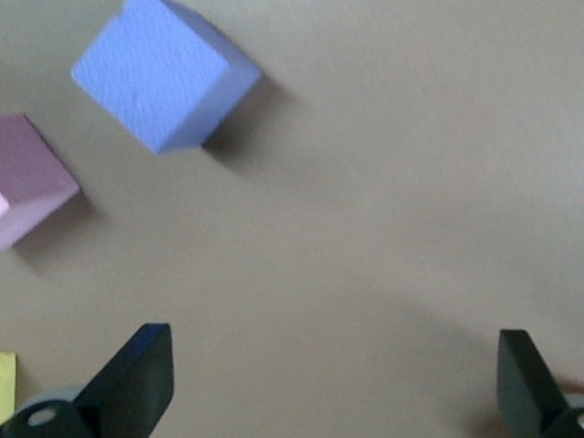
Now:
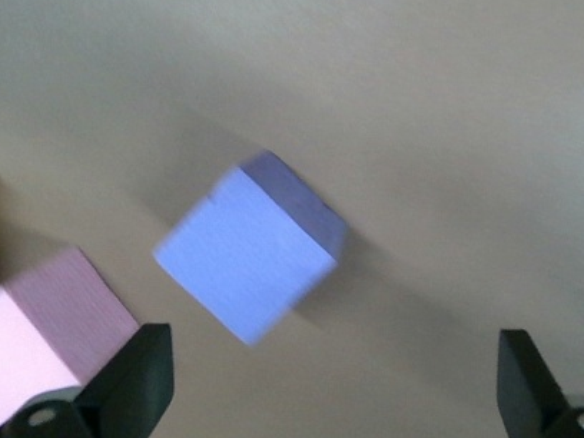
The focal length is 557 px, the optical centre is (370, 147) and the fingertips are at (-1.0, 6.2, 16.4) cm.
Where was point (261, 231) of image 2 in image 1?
[162, 39]
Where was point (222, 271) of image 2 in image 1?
[130, 82]
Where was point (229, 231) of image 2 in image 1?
[135, 43]
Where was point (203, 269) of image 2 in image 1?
[114, 82]
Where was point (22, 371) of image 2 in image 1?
out of view
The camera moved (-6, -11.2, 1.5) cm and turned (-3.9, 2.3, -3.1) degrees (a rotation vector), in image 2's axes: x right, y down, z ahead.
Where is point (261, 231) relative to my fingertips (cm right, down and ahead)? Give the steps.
Match in image 1: (162, 39)
Lens distortion: small
Corrected for the turn = (162, 39) rotated by (3.9, -2.3, 3.1) degrees = (140, -15)
Parallax in y = -15 - 231 = -246 px
Pixels from centre = -15 - 147 = -162 px
Depth = (focal length * move down - pixels from centre * move ahead) / parallax = (557 * (-11.2) - (-162) * 1.5) / (-246) = (-6238.4 - (-243)) / (-246) = -5995.4 / (-246) = 24.4 cm
Right of the camera = (x - centre x) * depth / focal length = (261 - 370) * 24.4 / 557 = -4.8 cm
Down from the camera = (y - centre y) * depth / focal length = (231 - 147) * 24.4 / 557 = 3.7 cm
Offset = (right, down, depth) - fingertips = (-4.8, 3.7, 24.4) - (-1.0, 6.2, 16.4) = (-3.8, -2.5, 8.0) cm
Between the fingers? no
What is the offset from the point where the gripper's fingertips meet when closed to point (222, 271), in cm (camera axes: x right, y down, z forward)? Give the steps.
Match in image 1: (130, 82)
Lens distortion: small
Corrected for the turn = (130, 82) rotated by (3.9, -2.3, 3.1) degrees = (105, 28)
Parallax in y = 28 - 271 = -243 px
Pixels from centre = 28 - 147 = -119 px
Depth = (focal length * move down - pixels from centre * move ahead) / parallax = (557 * (-11.2) - (-119) * 1.5) / (-243) = (-6238.4 - (-178.5)) / (-243) = -6059.9 / (-243) = 24.9 cm
Right of the camera = (x - centre x) * depth / focal length = (222 - 370) * 24.9 / 557 = -6.6 cm
Down from the camera = (y - centre y) * depth / focal length = (271 - 147) * 24.9 / 557 = 5.5 cm
Offset = (right, down, depth) - fingertips = (-6.6, 5.5, 24.9) - (-1.0, 6.2, 16.4) = (-5.6, -0.7, 8.5) cm
Between the fingers? no
